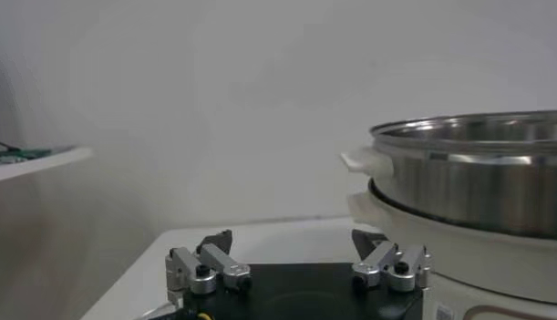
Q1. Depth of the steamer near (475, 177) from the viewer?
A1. The camera is separated from the steamer near (475, 177) by 23.7 cm.

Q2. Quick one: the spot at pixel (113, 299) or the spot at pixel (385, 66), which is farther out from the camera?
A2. Of the spot at pixel (385, 66) and the spot at pixel (113, 299), the one farther from the camera is the spot at pixel (385, 66).

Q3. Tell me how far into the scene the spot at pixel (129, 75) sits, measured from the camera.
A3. The camera is separated from the spot at pixel (129, 75) by 64.0 cm.

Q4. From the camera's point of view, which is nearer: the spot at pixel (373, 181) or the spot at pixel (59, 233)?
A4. Of the spot at pixel (59, 233) and the spot at pixel (373, 181), the one nearer the lens is the spot at pixel (373, 181).

